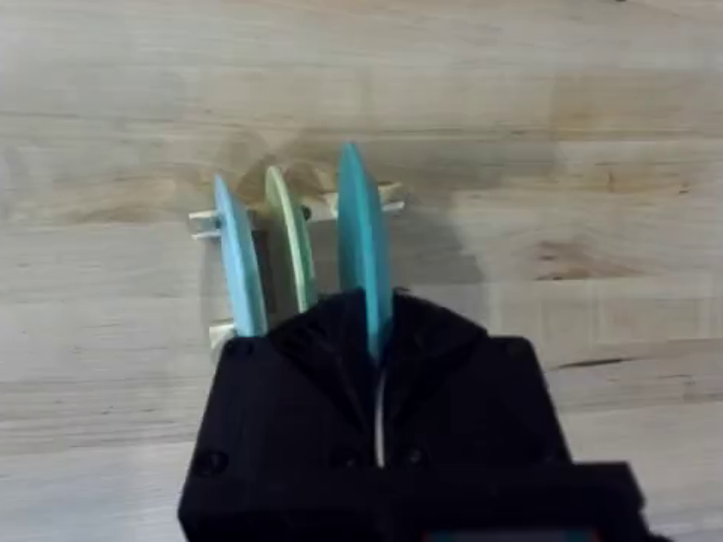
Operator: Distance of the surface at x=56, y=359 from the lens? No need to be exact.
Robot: 33 cm
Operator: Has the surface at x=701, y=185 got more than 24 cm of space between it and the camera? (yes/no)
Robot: yes
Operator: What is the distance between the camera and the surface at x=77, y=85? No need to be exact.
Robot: 32 cm
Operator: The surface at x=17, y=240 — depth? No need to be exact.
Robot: 32 cm
